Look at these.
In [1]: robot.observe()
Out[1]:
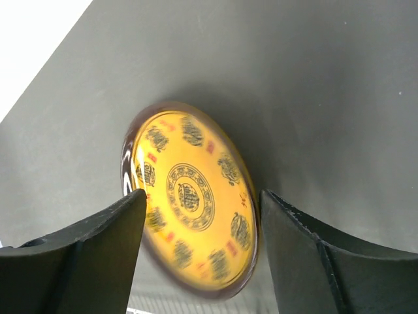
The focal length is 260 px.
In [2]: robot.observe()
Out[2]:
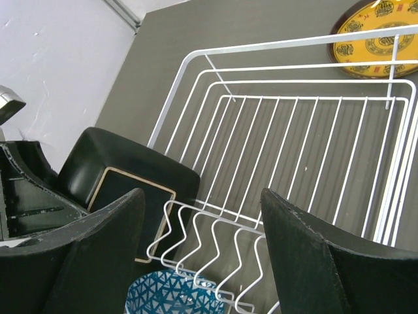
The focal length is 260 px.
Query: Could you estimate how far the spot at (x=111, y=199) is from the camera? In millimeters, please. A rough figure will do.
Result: ~321 millimeters.
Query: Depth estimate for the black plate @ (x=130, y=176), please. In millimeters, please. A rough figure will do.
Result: ~332 millimeters.
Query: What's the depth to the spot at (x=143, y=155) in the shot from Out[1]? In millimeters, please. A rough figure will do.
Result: ~212 millimeters.
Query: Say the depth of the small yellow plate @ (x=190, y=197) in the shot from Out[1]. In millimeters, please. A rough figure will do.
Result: ~194 millimeters.
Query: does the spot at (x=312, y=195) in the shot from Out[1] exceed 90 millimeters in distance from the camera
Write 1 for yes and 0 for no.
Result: 1
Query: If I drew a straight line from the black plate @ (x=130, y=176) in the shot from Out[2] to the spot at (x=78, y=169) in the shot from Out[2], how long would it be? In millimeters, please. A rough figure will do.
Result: ~63 millimeters.
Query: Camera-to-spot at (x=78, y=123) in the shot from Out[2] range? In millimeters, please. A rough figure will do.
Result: ~763 millimeters.
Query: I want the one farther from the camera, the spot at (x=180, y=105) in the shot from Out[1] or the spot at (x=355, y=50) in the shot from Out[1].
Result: The spot at (x=180, y=105) in the shot from Out[1].
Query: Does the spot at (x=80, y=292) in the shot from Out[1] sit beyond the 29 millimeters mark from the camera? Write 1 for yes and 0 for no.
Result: 1
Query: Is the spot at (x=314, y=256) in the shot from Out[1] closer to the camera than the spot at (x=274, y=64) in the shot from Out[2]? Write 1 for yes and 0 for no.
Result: 1
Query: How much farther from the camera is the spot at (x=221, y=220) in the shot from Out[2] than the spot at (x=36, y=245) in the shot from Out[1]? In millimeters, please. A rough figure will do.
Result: 316 millimeters.
